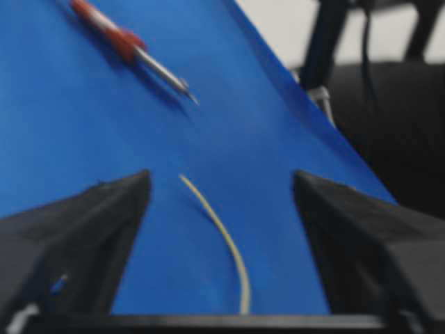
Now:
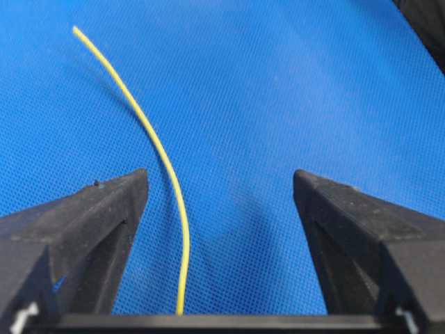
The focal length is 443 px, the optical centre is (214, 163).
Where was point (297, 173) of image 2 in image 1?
on the gripper
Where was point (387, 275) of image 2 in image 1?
on the gripper
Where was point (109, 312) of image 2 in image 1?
on the gripper
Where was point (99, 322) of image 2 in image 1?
on the gripper
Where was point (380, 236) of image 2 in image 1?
on the gripper
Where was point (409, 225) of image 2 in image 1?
on the gripper
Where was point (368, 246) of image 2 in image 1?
on the gripper
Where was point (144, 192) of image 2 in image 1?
on the gripper
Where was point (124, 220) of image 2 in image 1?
on the gripper
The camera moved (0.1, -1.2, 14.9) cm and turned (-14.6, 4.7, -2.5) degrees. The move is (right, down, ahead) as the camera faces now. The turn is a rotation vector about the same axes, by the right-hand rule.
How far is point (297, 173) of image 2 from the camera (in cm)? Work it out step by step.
In image 1: it moves with the camera, so can't triangulate
Depth ≈ 15.7 cm
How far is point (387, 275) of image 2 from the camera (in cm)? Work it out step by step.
In image 1: it moves with the camera, so can't triangulate
Depth ≈ 8.8 cm
